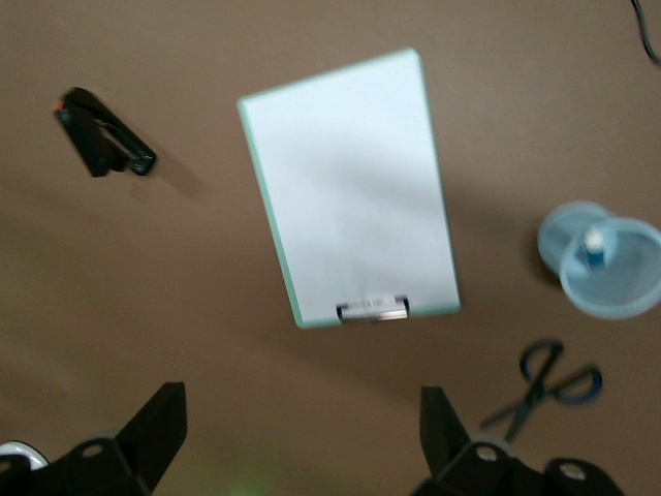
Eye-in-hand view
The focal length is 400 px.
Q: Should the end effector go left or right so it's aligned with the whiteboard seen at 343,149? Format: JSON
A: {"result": "right"}
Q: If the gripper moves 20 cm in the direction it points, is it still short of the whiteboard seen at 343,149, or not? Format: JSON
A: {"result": true}
